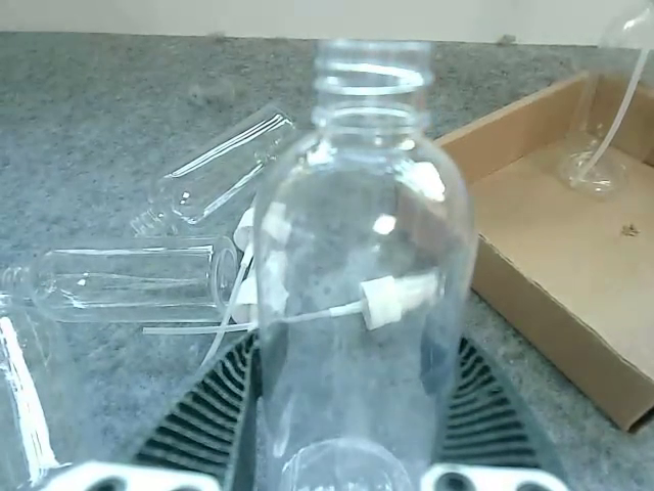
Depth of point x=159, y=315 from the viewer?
238mm
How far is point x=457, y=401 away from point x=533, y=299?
109mm
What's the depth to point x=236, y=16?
444mm
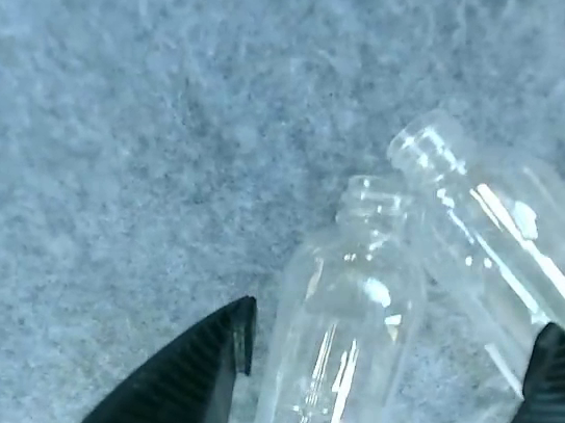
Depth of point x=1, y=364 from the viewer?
175mm
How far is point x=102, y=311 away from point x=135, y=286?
16mm
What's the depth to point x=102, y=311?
166mm
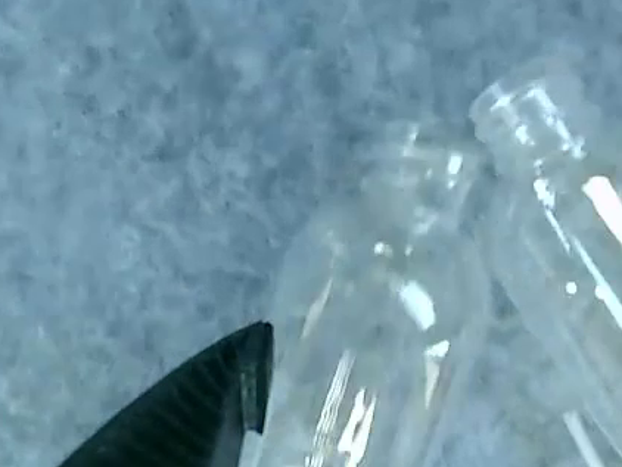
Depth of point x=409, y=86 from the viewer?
135mm
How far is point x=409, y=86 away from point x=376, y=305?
49mm
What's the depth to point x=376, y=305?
151mm
